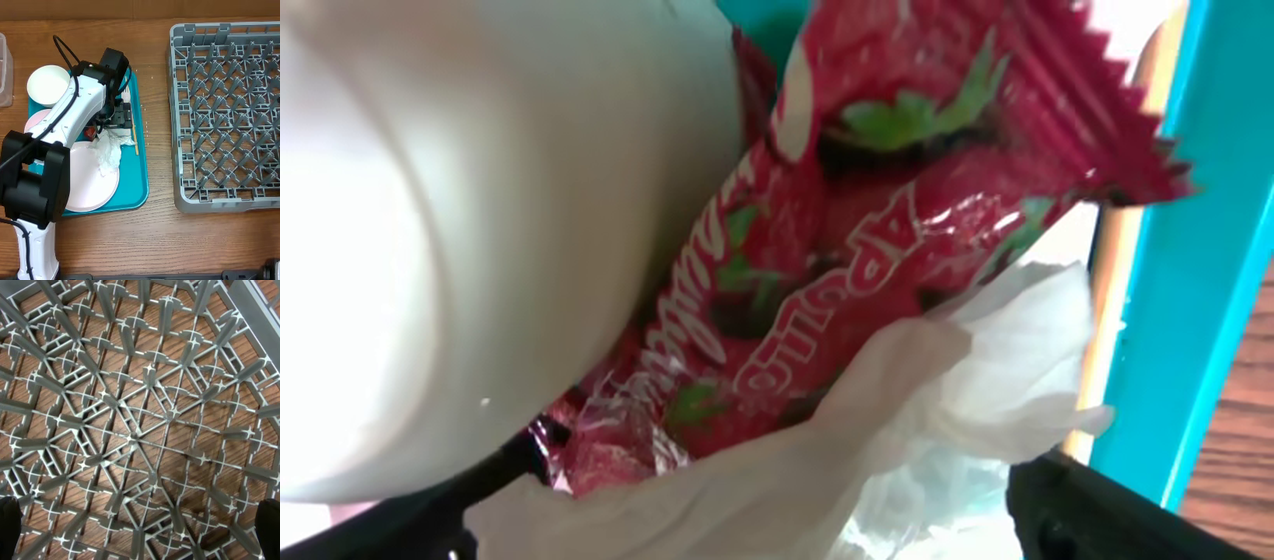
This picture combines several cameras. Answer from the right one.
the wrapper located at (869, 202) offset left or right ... right: 1.4 cm
